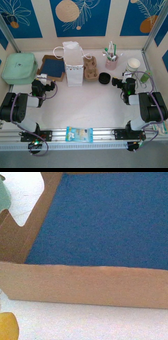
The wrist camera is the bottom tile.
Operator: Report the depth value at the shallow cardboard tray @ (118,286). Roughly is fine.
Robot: Its depth is about 13 centimeters.
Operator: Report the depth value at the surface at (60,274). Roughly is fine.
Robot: Its depth is about 14 centimeters.
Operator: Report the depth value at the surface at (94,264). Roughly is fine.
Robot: Its depth is about 19 centimeters.
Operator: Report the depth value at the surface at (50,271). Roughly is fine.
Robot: Its depth is about 14 centimeters.
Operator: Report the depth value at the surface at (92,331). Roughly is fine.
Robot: Its depth is about 16 centimeters.
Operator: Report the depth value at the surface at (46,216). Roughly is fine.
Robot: Its depth is about 25 centimeters.
